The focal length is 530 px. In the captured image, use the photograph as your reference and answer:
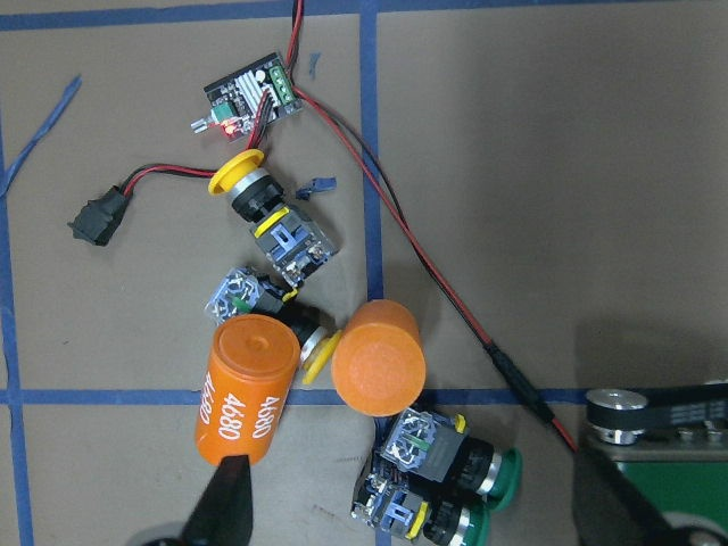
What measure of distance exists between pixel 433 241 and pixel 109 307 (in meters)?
0.21

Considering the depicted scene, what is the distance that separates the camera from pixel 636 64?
307mm

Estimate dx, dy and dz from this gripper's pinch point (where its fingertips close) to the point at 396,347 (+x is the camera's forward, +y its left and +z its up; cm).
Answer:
(9.0, -0.1, 2.3)

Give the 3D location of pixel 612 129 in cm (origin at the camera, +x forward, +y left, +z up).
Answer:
(31.1, -14.4, 8.5)

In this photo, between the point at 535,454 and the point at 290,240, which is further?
the point at 535,454

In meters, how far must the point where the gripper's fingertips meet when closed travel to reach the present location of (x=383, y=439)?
0.16

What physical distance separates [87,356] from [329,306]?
162mm

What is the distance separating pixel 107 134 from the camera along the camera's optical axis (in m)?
0.33

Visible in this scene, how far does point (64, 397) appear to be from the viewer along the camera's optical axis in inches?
13.60

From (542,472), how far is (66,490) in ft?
1.03

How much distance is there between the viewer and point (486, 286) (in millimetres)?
325

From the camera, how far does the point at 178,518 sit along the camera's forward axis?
350mm

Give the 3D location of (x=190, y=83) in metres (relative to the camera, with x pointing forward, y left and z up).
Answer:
(0.321, 0.109, 0.115)

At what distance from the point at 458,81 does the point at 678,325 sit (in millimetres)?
200

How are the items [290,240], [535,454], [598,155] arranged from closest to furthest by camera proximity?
1. [290,240]
2. [598,155]
3. [535,454]

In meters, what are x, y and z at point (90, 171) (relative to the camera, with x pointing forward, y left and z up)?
(0.330, 0.175, 0.063)

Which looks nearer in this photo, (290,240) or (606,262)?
(290,240)

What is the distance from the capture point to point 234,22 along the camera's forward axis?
0.32 metres

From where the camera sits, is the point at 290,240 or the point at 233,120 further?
the point at 233,120

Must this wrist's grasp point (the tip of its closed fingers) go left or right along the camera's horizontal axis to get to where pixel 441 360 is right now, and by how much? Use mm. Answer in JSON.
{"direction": "right", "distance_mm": 34}

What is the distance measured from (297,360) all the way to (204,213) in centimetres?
11.6

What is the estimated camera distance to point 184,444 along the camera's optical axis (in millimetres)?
345

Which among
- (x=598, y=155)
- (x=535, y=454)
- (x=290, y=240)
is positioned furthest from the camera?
(x=535, y=454)

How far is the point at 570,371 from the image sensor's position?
32.7cm

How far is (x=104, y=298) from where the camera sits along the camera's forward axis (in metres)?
0.34

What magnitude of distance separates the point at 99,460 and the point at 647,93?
41.4 centimetres

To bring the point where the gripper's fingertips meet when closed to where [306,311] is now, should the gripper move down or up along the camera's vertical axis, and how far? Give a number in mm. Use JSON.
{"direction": "up", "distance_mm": 34}
